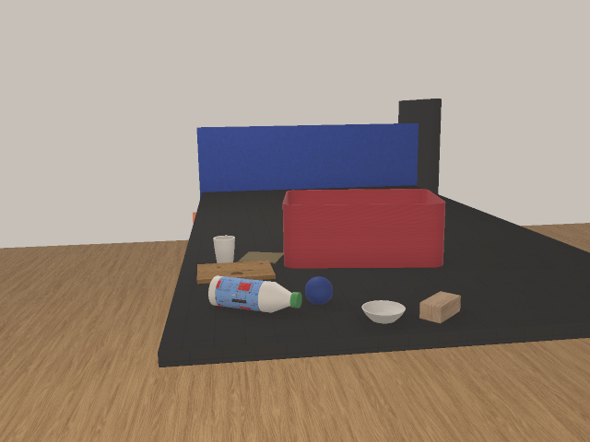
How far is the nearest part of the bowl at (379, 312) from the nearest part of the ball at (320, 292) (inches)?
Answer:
3.0
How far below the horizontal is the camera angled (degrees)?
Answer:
11
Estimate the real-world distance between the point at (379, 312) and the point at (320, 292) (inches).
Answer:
4.8
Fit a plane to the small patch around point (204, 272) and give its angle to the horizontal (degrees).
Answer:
0
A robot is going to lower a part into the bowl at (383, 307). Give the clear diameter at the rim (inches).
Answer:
3.0
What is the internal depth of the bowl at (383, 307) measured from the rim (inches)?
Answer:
0.7
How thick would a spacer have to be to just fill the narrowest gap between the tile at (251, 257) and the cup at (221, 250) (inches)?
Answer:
0.5
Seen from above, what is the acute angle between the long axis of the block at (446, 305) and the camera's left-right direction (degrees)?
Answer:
49
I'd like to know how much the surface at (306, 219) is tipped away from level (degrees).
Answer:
90
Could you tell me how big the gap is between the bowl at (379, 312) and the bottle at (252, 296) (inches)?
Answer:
4.6
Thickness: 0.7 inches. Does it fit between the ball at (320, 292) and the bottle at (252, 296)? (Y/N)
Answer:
Y
